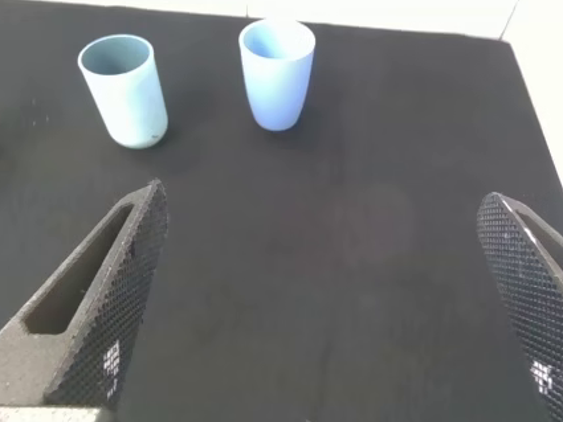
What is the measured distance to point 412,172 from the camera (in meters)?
0.475

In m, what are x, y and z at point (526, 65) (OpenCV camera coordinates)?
(0.340, -0.202, 0.588)

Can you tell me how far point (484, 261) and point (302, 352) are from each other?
0.651 feet

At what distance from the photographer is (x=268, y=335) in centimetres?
36.0

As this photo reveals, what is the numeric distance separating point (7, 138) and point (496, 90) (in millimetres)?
611

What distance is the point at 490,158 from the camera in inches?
19.36

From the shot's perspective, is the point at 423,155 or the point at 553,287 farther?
the point at 423,155

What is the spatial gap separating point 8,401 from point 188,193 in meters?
0.392

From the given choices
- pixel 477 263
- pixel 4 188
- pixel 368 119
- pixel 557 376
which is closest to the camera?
pixel 557 376

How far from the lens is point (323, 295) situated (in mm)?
383

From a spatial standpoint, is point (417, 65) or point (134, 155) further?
point (417, 65)

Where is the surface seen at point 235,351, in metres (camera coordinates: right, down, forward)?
(-0.038, 0.116, 0.352)

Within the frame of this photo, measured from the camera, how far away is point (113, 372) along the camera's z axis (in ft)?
0.297

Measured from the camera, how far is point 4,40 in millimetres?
629

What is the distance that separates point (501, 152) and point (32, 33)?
2.184ft

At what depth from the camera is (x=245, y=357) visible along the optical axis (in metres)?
0.349

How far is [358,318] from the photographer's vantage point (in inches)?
14.61

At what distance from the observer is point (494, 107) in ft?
1.798

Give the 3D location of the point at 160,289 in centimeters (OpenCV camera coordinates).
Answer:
(-10.8, 7.0, 38.6)

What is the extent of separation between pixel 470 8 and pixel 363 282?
481 millimetres

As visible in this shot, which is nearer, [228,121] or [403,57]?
[228,121]

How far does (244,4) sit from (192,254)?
455 millimetres

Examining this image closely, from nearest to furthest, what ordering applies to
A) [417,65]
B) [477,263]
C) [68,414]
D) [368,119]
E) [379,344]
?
[68,414]
[379,344]
[477,263]
[368,119]
[417,65]
